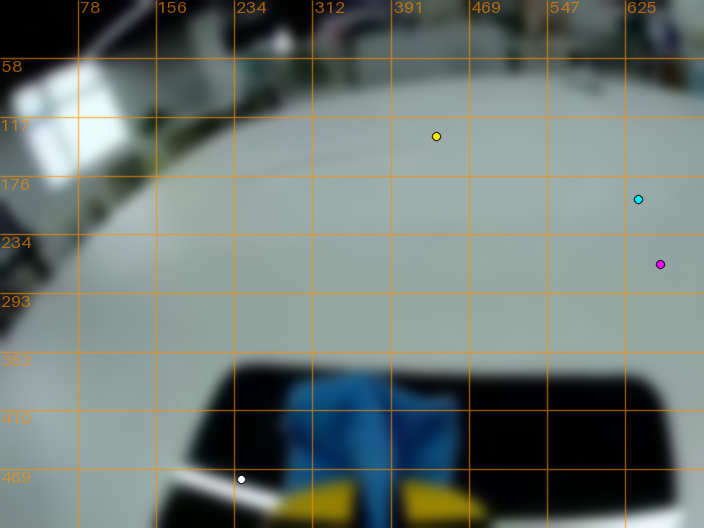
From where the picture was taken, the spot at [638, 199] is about 23.9 cm away.
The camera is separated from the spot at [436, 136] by 44.4 cm.
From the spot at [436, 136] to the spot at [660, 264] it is 32.7 cm.
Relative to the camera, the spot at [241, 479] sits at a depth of 13.7 cm.
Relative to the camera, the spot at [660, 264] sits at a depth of 17.6 cm.
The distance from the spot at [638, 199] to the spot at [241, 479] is 36.1 cm.
